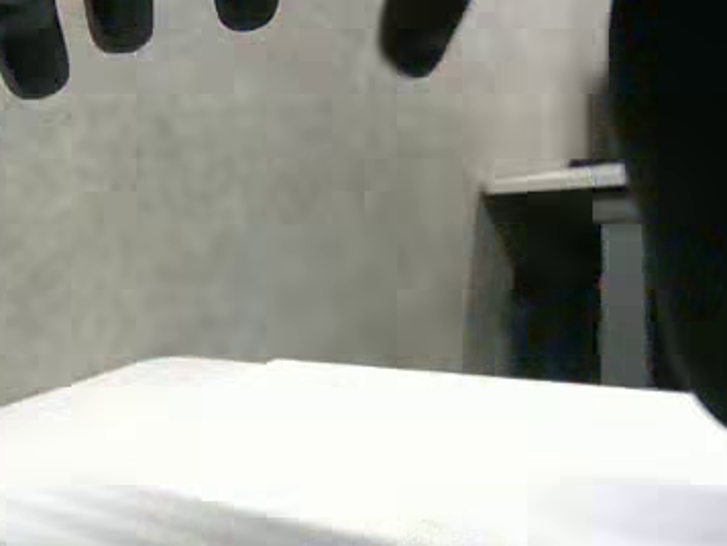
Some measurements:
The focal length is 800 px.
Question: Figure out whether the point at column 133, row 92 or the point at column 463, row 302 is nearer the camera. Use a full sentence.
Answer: Of the point at column 463, row 302 and the point at column 133, row 92, the lower depth value goes to the point at column 133, row 92.

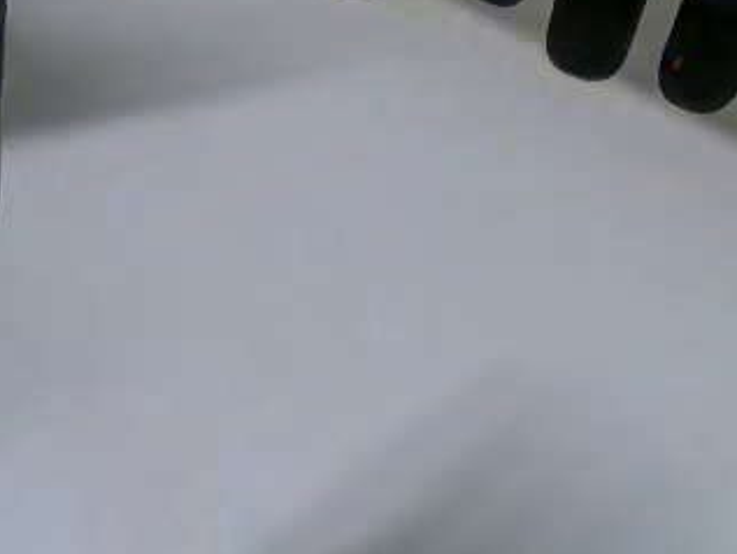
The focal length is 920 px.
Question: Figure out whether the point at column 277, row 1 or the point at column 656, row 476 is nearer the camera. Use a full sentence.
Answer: Of the point at column 656, row 476 and the point at column 277, row 1, the lower depth value goes to the point at column 656, row 476.

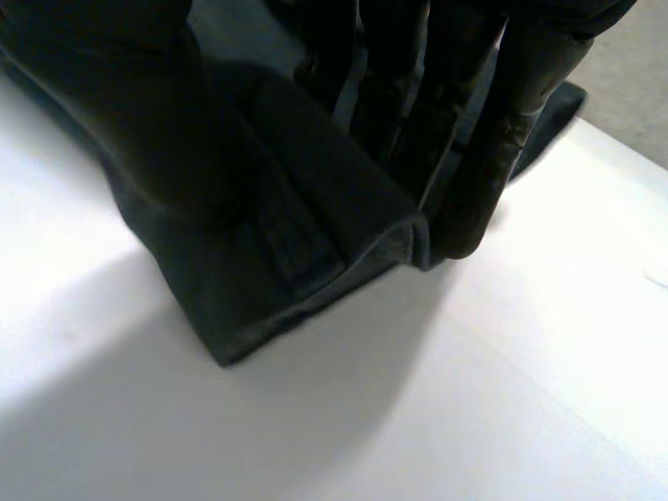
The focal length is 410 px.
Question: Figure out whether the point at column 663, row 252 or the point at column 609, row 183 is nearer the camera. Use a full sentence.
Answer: Of the point at column 609, row 183 and the point at column 663, row 252, the lower depth value goes to the point at column 663, row 252.

